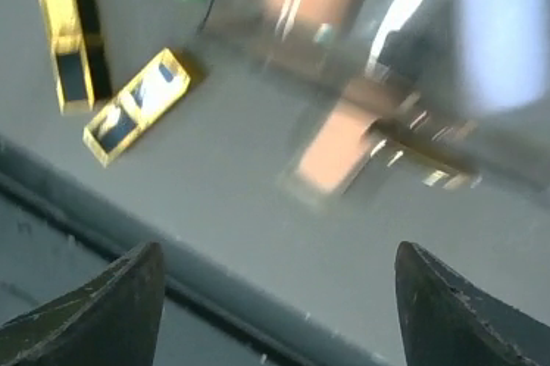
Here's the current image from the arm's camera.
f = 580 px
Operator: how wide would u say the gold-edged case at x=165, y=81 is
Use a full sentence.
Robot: For the gold-edged case at x=165, y=81, the width is 26 mm.
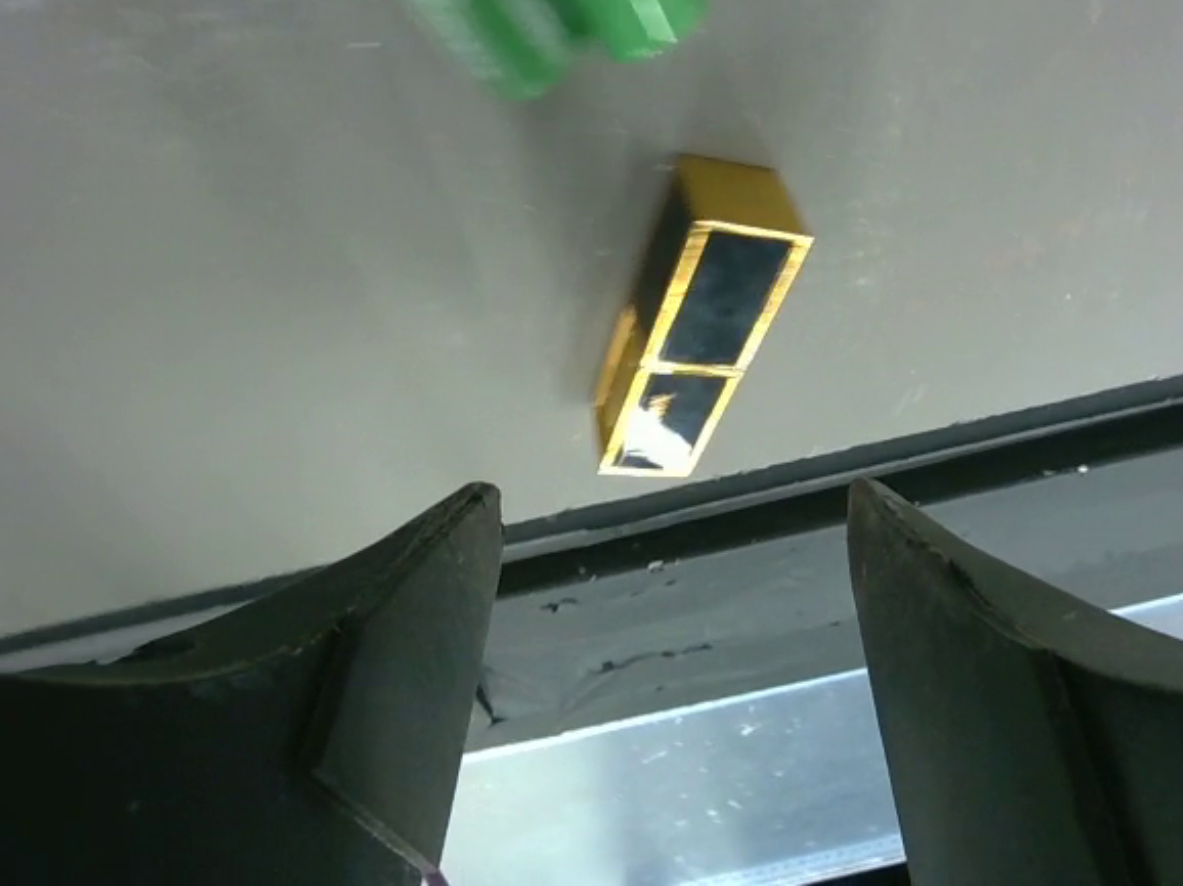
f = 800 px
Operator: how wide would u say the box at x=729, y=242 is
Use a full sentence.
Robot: For the box at x=729, y=242, the width is 29 mm.
